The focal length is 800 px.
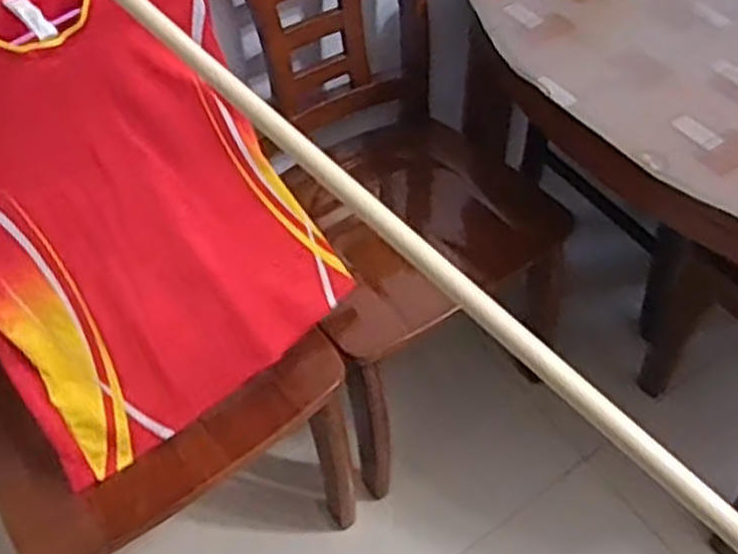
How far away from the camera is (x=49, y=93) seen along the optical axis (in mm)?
822

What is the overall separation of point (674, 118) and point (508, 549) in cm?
81.4

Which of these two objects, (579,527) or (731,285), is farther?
(579,527)

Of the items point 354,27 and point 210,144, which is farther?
point 354,27

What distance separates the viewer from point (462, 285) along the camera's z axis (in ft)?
1.88

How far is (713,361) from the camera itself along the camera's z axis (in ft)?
4.83

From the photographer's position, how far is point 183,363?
1.04 m

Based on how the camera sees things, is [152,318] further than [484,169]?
No

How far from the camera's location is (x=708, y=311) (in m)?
1.42

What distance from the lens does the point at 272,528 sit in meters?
1.42

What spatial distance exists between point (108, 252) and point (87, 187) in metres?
0.09

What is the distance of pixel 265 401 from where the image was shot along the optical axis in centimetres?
112.1

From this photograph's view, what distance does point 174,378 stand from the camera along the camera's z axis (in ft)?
3.40

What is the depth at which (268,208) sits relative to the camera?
3.519 feet

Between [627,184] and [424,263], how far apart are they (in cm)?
51.0

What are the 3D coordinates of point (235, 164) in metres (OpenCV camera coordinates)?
(-0.173, -0.148, 1.031)

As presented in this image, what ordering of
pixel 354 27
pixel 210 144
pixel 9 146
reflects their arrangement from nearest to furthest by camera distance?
pixel 9 146, pixel 210 144, pixel 354 27

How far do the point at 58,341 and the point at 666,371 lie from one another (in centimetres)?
110.4

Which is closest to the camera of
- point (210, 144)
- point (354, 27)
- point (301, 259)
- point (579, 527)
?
point (210, 144)

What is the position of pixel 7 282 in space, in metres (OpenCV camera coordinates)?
(-0.407, 0.002, 0.923)

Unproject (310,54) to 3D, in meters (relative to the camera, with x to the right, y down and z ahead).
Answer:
(-0.101, -0.381, 1.334)

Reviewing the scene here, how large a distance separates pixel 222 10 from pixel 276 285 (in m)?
0.43

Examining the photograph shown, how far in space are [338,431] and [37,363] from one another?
1.444 ft
